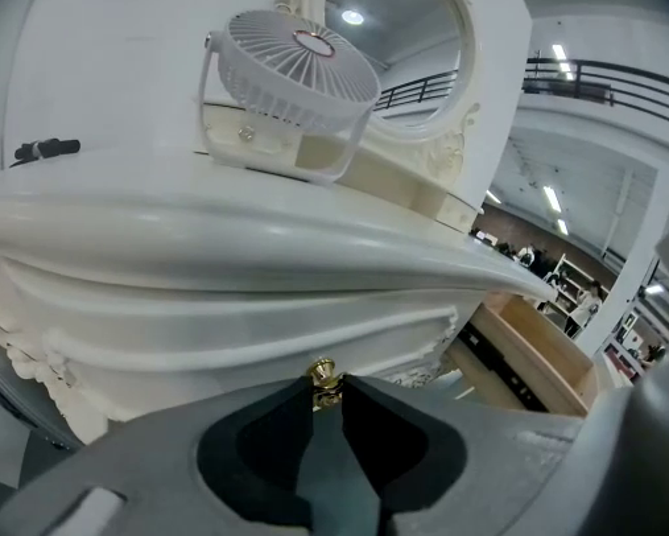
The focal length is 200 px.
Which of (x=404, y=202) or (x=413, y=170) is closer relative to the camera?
(x=413, y=170)

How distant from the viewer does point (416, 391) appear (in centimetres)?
7.5

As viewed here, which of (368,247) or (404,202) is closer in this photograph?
(368,247)

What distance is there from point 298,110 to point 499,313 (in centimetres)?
57.4

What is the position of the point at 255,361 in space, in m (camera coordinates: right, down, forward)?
(-0.043, 0.050, 0.097)

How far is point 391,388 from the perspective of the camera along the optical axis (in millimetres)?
81

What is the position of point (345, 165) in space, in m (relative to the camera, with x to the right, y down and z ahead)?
(0.011, -0.108, 0.198)

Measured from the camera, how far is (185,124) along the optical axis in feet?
0.830

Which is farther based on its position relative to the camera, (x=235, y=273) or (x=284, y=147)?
(x=284, y=147)

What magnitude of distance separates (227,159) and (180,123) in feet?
0.863

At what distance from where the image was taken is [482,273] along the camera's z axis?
15.0 centimetres

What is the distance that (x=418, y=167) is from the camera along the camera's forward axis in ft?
1.701

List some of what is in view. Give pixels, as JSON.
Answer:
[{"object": "small gold knob", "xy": [325, 374]}]

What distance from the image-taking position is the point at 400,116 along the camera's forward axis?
45.2 centimetres

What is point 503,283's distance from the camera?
18.7 centimetres

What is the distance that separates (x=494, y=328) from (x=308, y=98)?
0.302 meters

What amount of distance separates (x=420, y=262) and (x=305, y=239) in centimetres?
6.5

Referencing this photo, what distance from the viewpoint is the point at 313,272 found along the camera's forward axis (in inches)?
2.88
